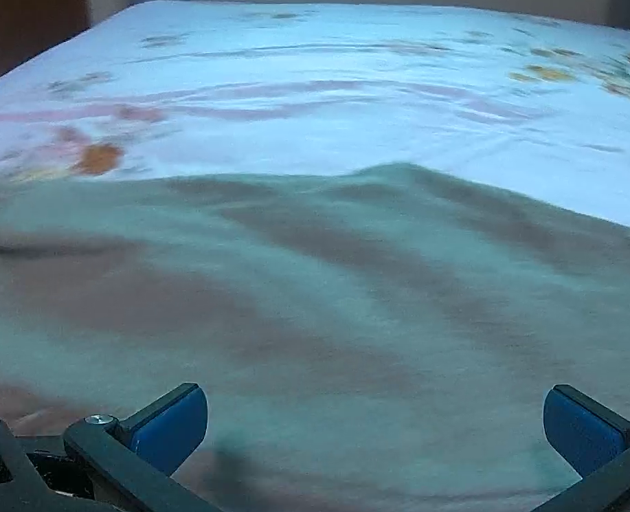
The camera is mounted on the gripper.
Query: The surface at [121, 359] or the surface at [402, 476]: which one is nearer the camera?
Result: The surface at [402, 476] is nearer.
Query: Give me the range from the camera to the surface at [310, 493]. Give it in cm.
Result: Roughly 17.9 cm.
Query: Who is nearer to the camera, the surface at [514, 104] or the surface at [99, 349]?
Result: Looks like the surface at [99, 349].
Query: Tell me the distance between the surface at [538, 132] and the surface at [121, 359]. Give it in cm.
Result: Roughly 43.2 cm.
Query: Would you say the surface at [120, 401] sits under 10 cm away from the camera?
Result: no
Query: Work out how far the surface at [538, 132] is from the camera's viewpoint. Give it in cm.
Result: About 47.1 cm.
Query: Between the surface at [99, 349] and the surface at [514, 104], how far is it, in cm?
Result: roughly 49.1 cm
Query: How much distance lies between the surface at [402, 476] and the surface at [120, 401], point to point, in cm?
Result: Around 12.5 cm, point to point.
